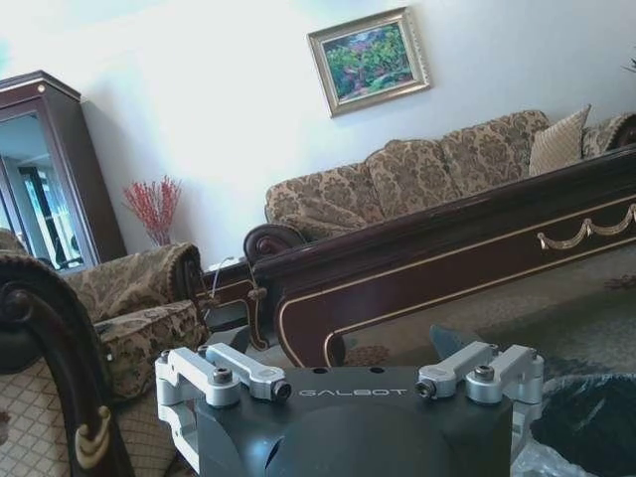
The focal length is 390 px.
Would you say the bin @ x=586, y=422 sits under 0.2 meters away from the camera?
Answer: No.
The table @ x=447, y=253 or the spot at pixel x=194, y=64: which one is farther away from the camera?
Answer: My answer is the spot at pixel x=194, y=64.
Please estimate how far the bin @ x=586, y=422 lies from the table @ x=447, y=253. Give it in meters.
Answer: My estimate is 0.42 meters.
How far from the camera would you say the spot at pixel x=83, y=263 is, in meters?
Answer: Close to 2.50 meters.
